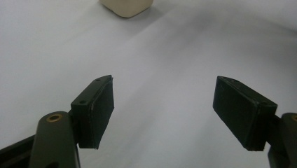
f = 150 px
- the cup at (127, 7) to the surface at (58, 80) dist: 146 millimetres
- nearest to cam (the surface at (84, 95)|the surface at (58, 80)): The surface at (84, 95)
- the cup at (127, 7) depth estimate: 234 millimetres
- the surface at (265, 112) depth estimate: 69 millimetres
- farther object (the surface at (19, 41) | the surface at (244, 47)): The surface at (244, 47)
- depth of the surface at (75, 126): 68 millimetres
